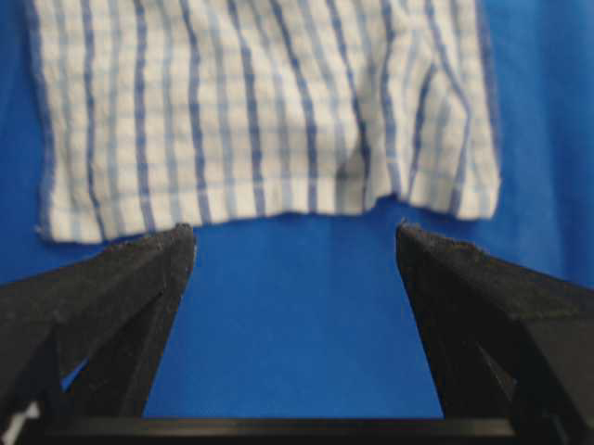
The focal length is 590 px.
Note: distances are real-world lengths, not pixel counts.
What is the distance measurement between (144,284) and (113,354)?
0.062 feet

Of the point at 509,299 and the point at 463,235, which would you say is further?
the point at 463,235

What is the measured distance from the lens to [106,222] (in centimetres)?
30.2

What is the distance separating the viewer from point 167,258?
143 millimetres

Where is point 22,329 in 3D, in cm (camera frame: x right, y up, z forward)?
(-4.1, -1.7, 9.2)

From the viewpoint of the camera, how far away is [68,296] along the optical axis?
105 millimetres

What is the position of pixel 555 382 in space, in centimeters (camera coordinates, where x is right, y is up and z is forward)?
(4.0, -2.4, 8.7)

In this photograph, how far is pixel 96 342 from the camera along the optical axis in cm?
10.6

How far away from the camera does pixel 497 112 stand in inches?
12.46

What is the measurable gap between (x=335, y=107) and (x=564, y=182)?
123mm

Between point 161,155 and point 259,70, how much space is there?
0.069 m

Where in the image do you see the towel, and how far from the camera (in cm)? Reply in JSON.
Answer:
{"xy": [269, 111], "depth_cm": 31.2}

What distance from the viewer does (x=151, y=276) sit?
13.2 centimetres

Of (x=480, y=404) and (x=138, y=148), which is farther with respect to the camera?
(x=138, y=148)

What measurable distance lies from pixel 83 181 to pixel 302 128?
11.8 centimetres

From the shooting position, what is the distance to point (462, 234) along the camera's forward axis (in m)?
0.305

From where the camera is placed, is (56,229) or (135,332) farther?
(56,229)

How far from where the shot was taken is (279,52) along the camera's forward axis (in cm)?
31.9
